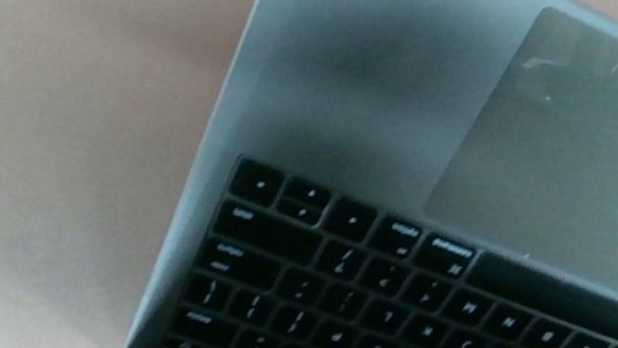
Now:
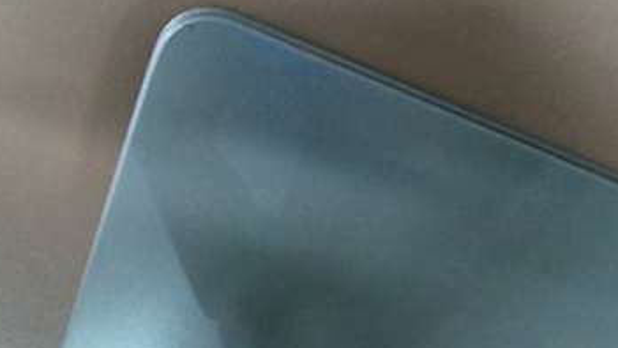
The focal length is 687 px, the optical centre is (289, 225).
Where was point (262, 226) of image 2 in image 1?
[345, 28]
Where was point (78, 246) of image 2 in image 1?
[228, 44]
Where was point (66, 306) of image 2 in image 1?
[215, 87]
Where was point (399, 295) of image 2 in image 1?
[427, 79]
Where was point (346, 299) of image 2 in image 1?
[394, 81]
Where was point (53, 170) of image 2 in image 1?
out of view
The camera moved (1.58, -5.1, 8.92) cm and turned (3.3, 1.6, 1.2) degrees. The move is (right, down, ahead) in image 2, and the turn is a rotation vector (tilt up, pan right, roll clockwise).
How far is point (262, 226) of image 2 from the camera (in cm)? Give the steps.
Match in image 1: (345, 28)
Lens distortion: small
Corrected for the turn = (345, 28) rotated by (-3.3, -1.6, -1.2) degrees = (321, 70)
Parallax in y = 70 − 226 = -156 px
Pixels from centre = 70 − 225 = -155 px
Depth = (focal length × move down − pixels from centre × move ahead) / parallax = (687 × (-5.1) − (-155) × 8.92) / (-156) = (-3503.7 − (-1382.6)) / (-156) = -2121.1 / (-156) = 13.6 cm
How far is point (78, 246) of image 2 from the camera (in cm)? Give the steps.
Match in image 1: (228, 44)
Lens distortion: small
Corrected for the turn = (228, 44) rotated by (-3.3, -1.6, -1.2) degrees = (206, 87)
Parallax in y = 87 − 246 = -159 px
Pixels from centre = 87 − 225 = -138 px
Depth = (focal length × move down − pixels from centre × move ahead) / parallax = (687 × (-5.1) − (-138) × 8.92) / (-159) = (-3503.7 − (-1230.96)) / (-159) = -2272.74 / (-159) = 14.3 cm
